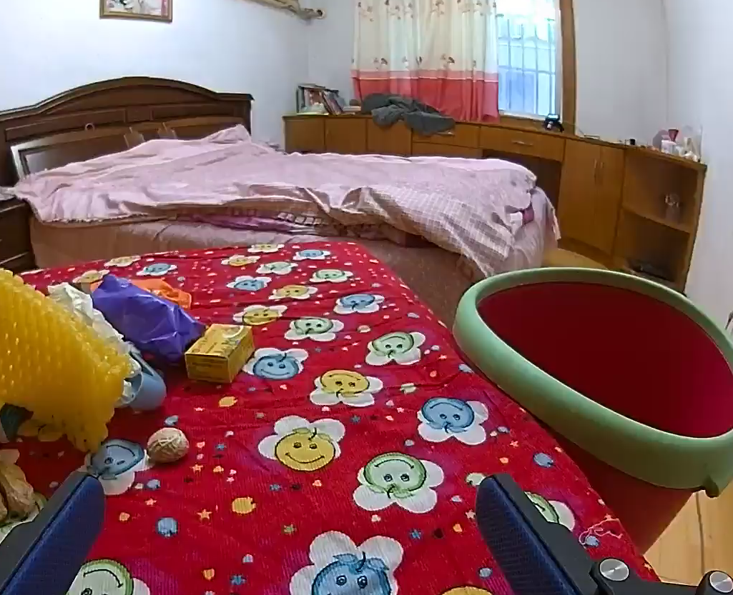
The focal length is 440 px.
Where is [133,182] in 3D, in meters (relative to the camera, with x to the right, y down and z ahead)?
(-0.932, -0.500, 1.597)

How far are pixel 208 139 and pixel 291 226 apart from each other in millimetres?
1961

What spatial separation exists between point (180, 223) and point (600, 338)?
1.08m

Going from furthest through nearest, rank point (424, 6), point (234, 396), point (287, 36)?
point (287, 36)
point (424, 6)
point (234, 396)

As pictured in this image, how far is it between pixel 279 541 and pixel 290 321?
0.18m

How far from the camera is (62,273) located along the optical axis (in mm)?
406

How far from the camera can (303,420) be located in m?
0.20

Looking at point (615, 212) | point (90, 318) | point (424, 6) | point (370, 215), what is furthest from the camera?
point (424, 6)

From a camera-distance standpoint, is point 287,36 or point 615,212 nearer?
point 615,212

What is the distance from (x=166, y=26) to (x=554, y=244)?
8.791 ft

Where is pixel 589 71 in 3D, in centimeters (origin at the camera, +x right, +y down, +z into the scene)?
(174.9, -173.4, 274.3)

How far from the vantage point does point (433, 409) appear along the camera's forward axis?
8.51 inches

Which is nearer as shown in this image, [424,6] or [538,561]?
[538,561]

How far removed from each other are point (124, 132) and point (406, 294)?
2449 millimetres

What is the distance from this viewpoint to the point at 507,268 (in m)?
0.84

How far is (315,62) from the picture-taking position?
3.67m

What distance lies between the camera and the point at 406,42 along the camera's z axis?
10.629ft

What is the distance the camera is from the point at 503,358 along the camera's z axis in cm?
23.2

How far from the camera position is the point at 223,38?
2.77m

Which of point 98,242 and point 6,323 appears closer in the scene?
point 6,323

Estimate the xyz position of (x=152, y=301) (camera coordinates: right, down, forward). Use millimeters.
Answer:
(-125, 1, 239)

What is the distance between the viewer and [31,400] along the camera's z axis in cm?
14.8

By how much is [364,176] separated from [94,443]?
4.835ft
